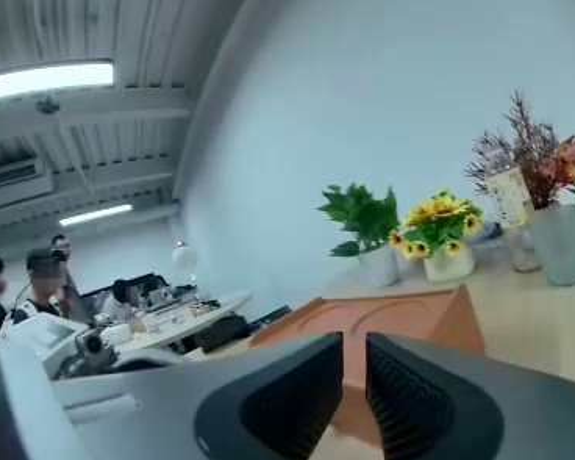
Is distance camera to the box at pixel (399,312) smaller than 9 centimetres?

No.

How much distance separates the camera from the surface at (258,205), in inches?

Approx. 76.2 inches.

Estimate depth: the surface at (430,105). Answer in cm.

Approx. 67.4 centimetres.

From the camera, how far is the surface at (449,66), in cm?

Approx. 56.7 centimetres.

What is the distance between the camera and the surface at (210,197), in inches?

Approx. 112.5 inches.

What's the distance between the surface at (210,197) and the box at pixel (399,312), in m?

Approx. 2.873 metres.

